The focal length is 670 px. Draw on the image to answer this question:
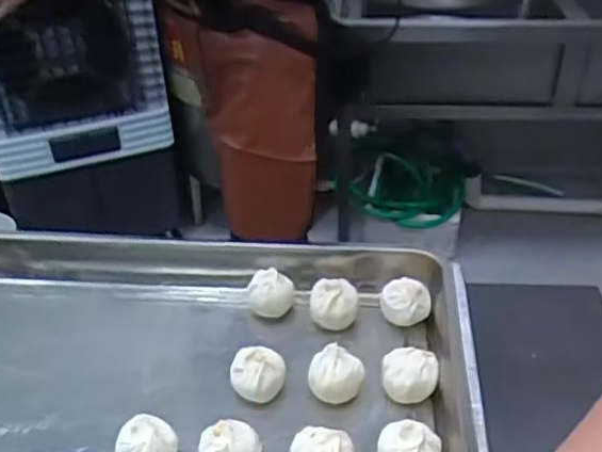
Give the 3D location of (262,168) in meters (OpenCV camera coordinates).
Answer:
(-0.069, -0.102, 1.210)

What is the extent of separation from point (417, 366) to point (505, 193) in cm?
188.6

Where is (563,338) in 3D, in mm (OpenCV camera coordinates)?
(748, 321, 1888)

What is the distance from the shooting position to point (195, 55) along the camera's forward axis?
113.6 centimetres

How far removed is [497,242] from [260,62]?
1424mm

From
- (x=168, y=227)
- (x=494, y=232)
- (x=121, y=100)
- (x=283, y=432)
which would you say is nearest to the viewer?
(x=283, y=432)

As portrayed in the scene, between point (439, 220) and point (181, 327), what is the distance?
148.2 centimetres

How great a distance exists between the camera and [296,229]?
1363mm

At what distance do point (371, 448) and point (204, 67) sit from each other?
72.9cm

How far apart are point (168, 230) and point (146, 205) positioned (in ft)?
0.433

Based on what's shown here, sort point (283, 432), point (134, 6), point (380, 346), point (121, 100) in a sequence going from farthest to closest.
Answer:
point (121, 100)
point (134, 6)
point (380, 346)
point (283, 432)

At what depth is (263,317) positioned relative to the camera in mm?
735

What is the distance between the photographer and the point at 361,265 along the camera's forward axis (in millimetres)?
771

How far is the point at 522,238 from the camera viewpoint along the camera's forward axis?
2.266 m

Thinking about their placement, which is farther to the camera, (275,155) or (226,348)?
(275,155)

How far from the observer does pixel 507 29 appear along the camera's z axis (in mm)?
1642

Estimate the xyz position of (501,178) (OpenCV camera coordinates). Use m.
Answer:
(0.723, -0.171, 2.396)

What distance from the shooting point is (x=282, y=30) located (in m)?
1.048

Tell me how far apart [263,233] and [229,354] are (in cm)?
70.3

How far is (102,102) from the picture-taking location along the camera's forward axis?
1.710 meters

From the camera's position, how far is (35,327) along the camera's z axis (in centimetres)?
74.9

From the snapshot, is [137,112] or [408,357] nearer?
[408,357]

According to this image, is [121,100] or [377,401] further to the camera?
[121,100]
